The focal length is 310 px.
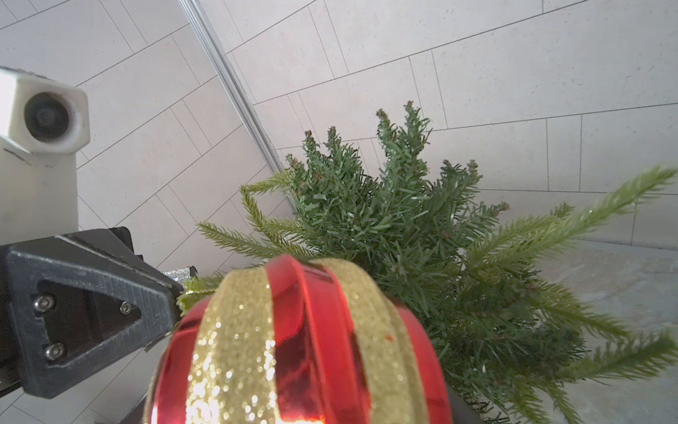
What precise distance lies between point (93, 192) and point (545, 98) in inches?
32.62

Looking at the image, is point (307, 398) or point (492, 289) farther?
point (492, 289)

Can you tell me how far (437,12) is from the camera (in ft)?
1.516

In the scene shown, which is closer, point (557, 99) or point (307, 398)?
point (307, 398)

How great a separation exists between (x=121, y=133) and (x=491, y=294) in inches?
29.47

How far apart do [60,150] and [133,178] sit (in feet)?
1.996

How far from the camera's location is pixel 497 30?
44.4 cm

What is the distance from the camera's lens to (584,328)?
0.204m

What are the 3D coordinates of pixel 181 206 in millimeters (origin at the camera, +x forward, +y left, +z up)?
(733, 405, 12)

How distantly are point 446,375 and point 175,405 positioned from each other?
0.185 meters

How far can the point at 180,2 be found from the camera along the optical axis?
2.242 feet

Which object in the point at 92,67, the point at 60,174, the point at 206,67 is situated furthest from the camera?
the point at 206,67

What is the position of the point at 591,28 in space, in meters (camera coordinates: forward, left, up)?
(0.403, -0.285, 0.197)

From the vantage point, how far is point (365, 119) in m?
0.643

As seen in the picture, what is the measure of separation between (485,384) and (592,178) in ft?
1.438

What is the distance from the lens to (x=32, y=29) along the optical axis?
50.8 centimetres

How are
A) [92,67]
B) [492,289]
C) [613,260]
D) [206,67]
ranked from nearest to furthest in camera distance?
[492,289], [613,260], [92,67], [206,67]

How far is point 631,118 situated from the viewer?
0.438 meters

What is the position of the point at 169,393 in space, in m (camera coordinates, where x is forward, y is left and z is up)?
(0.070, 0.042, -0.042)

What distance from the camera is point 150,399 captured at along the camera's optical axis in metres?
0.071

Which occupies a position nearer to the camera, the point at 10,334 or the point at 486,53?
the point at 10,334

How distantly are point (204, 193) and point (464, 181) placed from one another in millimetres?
688

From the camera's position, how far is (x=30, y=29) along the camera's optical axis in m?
0.506
